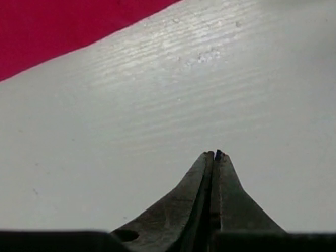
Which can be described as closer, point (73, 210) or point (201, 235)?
point (201, 235)

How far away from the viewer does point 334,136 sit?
0.223 metres

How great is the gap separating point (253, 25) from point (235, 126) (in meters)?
0.066

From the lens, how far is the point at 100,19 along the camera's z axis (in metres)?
0.206

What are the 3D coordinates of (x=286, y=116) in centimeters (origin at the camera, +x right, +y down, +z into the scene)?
(6.9, -0.6, 22.4)

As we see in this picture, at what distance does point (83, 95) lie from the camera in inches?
10.19

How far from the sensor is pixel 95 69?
24.3 centimetres

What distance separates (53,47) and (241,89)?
0.357ft

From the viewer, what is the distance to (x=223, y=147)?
0.827 ft

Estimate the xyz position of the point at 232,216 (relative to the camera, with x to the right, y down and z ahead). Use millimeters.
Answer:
(14, 20, 87)

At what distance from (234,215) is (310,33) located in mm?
134

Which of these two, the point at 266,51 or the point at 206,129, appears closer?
the point at 266,51

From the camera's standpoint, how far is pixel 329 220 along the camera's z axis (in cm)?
26.7

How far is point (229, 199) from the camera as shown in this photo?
9.7 cm

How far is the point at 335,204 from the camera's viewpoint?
256 millimetres

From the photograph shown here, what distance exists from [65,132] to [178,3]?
130 mm

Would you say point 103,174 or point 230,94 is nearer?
point 230,94
